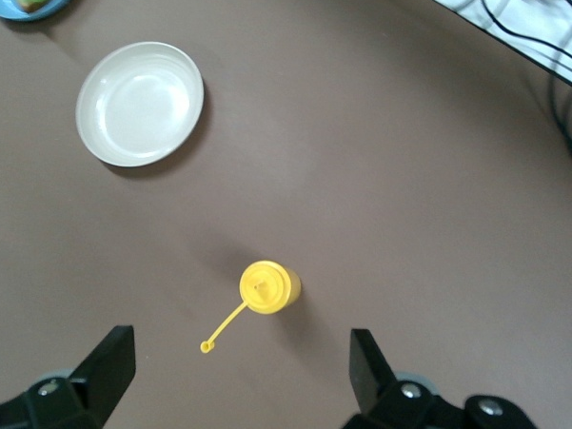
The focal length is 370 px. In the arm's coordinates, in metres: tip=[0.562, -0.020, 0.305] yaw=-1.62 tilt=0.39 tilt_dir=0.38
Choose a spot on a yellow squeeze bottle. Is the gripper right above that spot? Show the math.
Yellow squeeze bottle: pixel (270, 286)
Where the gripper would land: (302, 306)
Error right in the picture ≈ -0.014 m
Error up in the picture ≈ 0.023 m
Picture right, in the arm's axes = (cos(yaw), sin(yaw)) = (cos(-1.62), sin(-1.62)) = (-0.049, -0.999)
Picture up, in the arm's axes = (-sin(yaw), cos(yaw)) = (0.999, -0.049)
Move = error right × picture right + error up × picture up = -0.014 × (-0.049, -0.999) + 0.023 × (0.999, -0.049) = (0.024, 0.013) m
Target = tip + move = (0.562, -0.020) + (0.024, 0.013) = (0.586, -0.007) m
Distance to move = √(0.024² + 0.013²) = 0.027 m
Lined up (within 0.02 m)? 0.027 ≥ 0.02, so no
